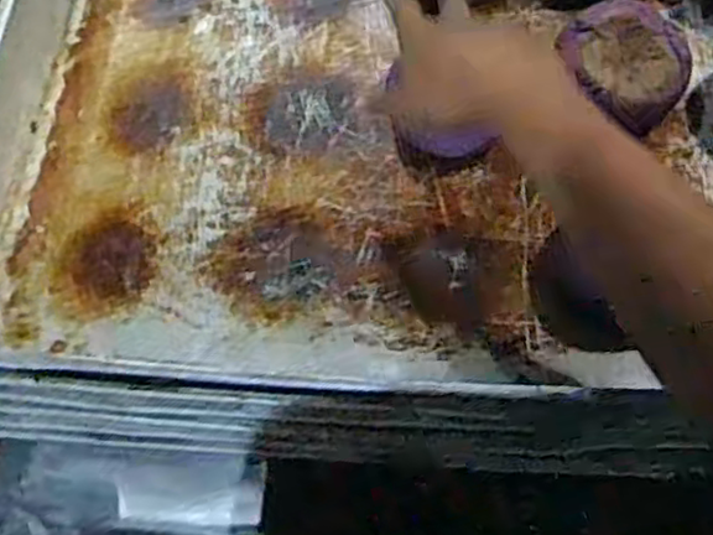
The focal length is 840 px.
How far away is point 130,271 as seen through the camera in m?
0.554

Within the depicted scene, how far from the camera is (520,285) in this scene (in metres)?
0.507

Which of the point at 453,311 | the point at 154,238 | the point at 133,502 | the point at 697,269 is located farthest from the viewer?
the point at 133,502

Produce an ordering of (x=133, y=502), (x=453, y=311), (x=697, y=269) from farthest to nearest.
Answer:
(x=133, y=502) → (x=453, y=311) → (x=697, y=269)

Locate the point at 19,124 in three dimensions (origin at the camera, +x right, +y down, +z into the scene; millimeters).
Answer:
(-233, -100, 592)

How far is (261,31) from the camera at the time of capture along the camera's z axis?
611 mm

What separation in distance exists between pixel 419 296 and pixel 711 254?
0.671 ft

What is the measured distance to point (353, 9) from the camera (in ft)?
1.994

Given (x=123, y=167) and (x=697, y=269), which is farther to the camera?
(x=123, y=167)

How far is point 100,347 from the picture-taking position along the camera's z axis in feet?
1.738

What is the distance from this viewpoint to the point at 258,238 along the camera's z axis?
1.798 ft

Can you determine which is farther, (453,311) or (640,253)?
(453,311)

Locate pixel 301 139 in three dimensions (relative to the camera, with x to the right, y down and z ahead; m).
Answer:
(-0.038, -0.088, 0.573)

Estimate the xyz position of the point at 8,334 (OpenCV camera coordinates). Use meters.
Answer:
(-0.216, 0.041, 0.544)

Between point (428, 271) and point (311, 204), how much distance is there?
92 millimetres

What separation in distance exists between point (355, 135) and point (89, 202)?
185mm

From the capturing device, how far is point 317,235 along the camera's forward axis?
0.540 meters

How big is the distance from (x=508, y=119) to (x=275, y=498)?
389 millimetres

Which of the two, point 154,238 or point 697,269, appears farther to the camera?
point 154,238

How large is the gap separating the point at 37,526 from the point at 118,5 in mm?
388

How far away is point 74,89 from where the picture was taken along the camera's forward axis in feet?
2.012

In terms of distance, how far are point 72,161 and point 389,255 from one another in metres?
0.236

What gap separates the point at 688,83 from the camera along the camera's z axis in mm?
529
